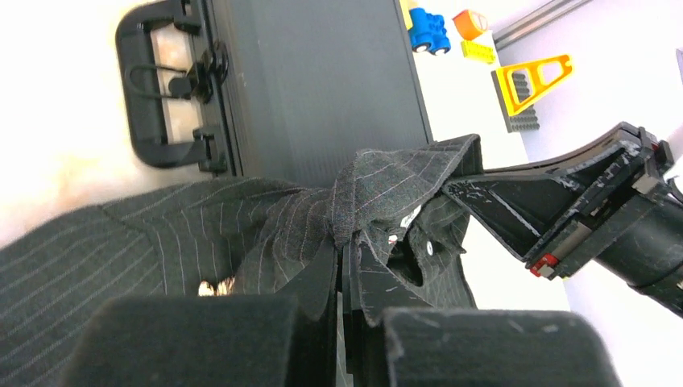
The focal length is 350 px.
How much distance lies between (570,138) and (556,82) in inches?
6.47

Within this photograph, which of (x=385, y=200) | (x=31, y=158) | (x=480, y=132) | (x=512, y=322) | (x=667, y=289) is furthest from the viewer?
(x=480, y=132)

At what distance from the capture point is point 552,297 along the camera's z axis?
0.659m

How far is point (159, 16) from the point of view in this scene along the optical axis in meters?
0.285

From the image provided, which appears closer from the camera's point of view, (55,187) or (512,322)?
(512,322)

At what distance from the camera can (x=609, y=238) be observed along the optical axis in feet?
0.654

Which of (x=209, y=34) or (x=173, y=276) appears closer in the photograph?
(x=173, y=276)

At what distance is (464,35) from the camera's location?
0.651m

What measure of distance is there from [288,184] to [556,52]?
725 mm

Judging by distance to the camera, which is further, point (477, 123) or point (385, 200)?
point (477, 123)

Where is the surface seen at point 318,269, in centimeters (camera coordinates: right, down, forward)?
(-0.8, 2.2, 9.9)

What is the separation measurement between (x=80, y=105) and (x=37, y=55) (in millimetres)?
43

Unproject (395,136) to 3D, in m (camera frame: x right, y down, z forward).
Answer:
(0.045, -0.053, 0.325)

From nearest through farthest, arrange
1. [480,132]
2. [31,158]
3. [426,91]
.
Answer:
[31,158]
[426,91]
[480,132]

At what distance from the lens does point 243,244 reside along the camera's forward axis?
0.253m

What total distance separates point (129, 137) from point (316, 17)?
18.2 cm

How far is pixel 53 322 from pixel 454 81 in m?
0.601

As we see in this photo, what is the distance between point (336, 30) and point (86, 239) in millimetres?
247

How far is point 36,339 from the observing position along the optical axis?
0.201m

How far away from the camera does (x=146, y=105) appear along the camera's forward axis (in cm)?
27.7

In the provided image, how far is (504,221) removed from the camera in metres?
0.255

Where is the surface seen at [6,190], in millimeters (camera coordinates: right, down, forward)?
(-228, -2, 230)

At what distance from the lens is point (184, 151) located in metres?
0.276
